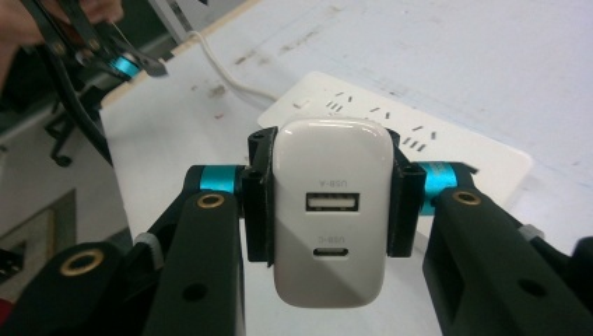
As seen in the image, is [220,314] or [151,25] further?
[151,25]

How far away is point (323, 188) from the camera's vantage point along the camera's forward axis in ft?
0.302

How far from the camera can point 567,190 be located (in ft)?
0.660

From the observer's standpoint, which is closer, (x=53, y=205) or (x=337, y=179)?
(x=337, y=179)

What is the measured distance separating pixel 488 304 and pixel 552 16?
14.31 inches

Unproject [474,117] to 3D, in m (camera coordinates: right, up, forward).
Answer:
(0.153, 0.044, 0.256)

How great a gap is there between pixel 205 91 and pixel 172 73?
112 millimetres

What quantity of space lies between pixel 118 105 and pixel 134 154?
0.155m

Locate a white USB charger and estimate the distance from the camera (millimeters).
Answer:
(331, 210), 93 millimeters

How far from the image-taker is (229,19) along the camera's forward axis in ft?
1.774

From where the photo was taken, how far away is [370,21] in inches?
15.29

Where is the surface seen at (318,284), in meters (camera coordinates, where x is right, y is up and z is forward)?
(0.007, -0.038, 0.098)

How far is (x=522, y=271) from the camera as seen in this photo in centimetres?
5.5

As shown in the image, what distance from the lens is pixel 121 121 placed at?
45.8 cm

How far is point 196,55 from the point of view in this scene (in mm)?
500

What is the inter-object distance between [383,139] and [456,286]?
0.043m

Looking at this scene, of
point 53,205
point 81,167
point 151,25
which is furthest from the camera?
point 151,25

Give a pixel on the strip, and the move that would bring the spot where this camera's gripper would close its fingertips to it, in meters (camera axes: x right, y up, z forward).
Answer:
(420, 150), offset (0.082, 0.021, 0.107)

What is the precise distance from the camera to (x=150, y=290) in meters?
0.062
